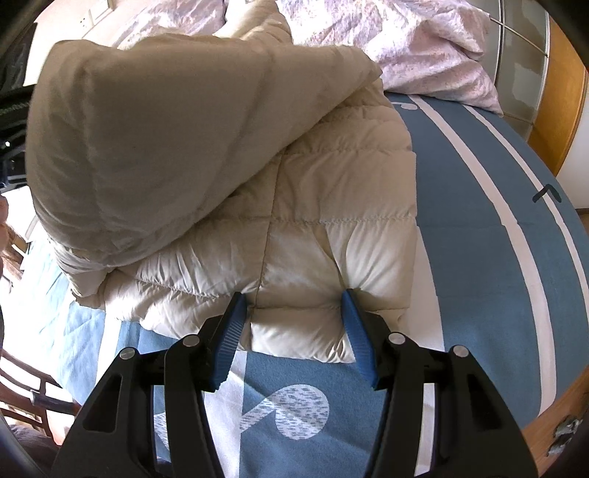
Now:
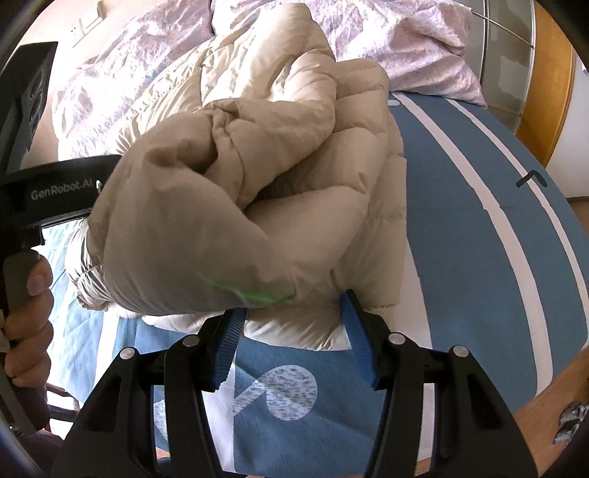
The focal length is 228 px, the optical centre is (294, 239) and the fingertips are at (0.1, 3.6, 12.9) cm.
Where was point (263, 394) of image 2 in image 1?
[273, 412]
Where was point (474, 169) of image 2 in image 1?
[493, 181]
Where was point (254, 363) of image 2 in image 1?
[264, 381]
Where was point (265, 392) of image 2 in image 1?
[274, 411]
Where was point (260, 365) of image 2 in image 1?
[270, 383]
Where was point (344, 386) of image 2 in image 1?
[356, 406]
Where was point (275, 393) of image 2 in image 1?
[285, 412]
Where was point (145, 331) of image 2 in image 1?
[148, 338]
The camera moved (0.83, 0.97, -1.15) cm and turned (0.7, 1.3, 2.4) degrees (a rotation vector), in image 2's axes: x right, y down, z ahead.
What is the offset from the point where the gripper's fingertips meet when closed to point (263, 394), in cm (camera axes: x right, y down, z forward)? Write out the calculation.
Match in image 1: (273, 412)
Lens distortion: too large to triangulate
Depth: about 11.9 cm
Right of the camera: about -1.9 cm
Down from the camera: about 9.9 cm
Offset = (right, down, depth) - fingertips = (-1.9, 9.9, 11.9) - (0.1, 3.6, 12.9) = (-2.0, 6.3, -1.0) cm
Between the fingers? no
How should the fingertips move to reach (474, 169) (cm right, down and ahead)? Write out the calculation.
Match in image 1: (493, 181)
Lens distortion: too large to triangulate
Depth: about 20.8 cm
Right of the camera: about 22.6 cm
Down from the camera: about -8.7 cm
Offset = (right, down, depth) - fingertips = (22.6, -8.7, 20.8) - (0.1, 3.6, 12.9) = (22.5, -12.3, 7.9) cm
Between the fingers? no
